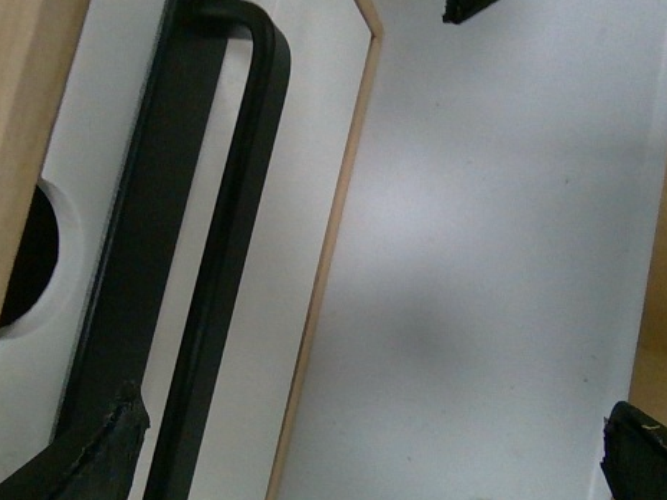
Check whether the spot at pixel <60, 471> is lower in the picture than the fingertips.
Yes.
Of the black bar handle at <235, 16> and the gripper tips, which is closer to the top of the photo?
The black bar handle at <235, 16> is closer to the top edge than the gripper tips.
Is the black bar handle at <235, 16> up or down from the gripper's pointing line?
It's up.
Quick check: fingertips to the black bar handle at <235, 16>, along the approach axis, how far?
114 millimetres or so.
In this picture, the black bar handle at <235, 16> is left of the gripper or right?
It's left for the black bar handle at <235, 16>.
